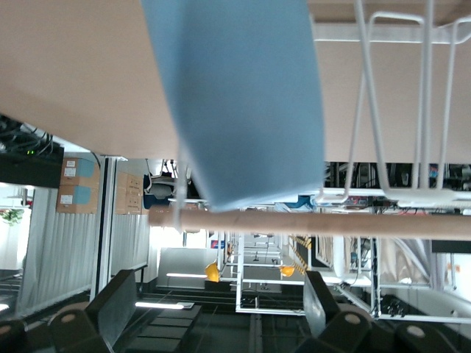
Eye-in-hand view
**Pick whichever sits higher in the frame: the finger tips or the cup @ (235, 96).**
The cup @ (235, 96)

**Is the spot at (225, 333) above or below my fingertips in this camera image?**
Below

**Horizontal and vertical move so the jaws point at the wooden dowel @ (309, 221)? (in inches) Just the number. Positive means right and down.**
(2.0, -1.5)

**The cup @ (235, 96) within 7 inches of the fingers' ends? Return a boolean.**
True

